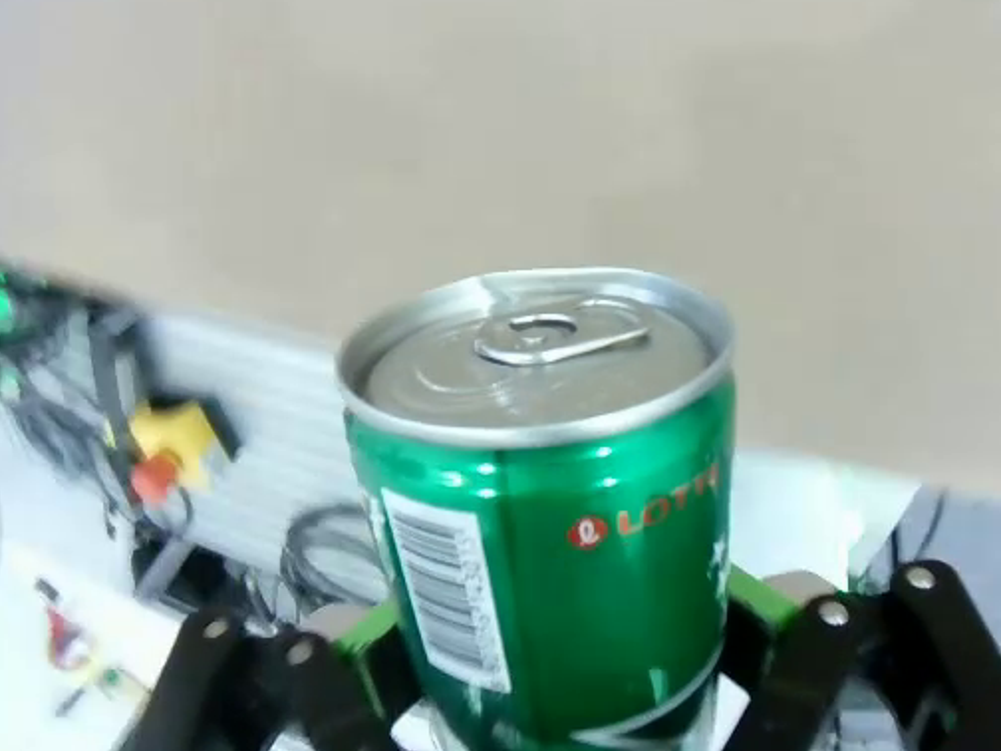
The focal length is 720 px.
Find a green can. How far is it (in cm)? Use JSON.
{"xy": [543, 414], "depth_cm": 7.8}
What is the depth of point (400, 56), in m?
0.249
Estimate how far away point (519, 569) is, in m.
0.079
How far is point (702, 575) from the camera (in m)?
0.089
